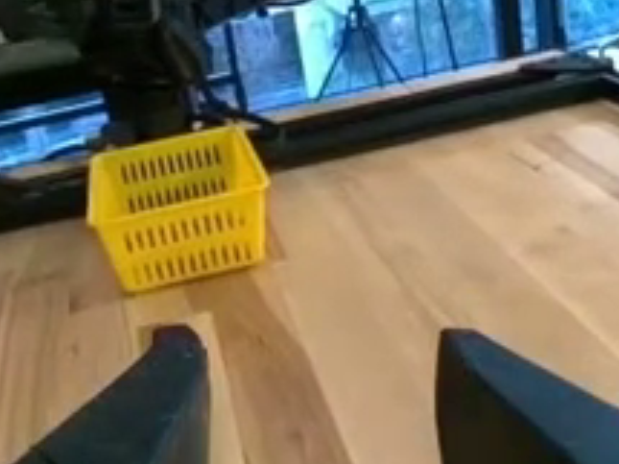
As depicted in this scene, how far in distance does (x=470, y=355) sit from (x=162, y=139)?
655 millimetres

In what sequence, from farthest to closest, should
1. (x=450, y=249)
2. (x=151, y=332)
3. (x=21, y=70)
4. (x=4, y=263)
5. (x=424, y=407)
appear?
(x=21, y=70)
(x=4, y=263)
(x=450, y=249)
(x=151, y=332)
(x=424, y=407)

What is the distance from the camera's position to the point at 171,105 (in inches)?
28.75

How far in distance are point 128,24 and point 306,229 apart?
0.599 feet

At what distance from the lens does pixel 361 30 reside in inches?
131.33

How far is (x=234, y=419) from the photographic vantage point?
44.4cm

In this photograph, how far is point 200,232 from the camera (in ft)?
1.919

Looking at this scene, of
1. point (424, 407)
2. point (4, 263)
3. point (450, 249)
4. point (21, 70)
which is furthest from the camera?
point (21, 70)

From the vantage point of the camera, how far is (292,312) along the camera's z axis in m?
0.536

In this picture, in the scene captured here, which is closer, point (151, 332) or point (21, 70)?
point (151, 332)

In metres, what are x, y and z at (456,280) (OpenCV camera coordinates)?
(0.082, 0.028, 0.542)

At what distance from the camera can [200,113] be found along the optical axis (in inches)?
29.31

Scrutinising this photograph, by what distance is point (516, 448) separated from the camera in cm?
8.3

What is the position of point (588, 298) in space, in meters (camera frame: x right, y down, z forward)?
(0.144, 0.034, 0.497)

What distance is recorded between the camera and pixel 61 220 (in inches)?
29.36

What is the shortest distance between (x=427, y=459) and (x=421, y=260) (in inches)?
7.66

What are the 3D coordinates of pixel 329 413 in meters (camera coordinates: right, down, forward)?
(0.008, 0.084, 0.438)

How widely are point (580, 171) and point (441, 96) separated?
0.668ft

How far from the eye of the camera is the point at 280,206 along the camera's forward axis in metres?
0.695

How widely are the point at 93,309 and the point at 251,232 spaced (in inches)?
4.36

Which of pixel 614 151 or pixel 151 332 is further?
pixel 614 151

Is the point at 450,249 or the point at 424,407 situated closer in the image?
the point at 424,407

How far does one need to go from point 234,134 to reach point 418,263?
0.616ft
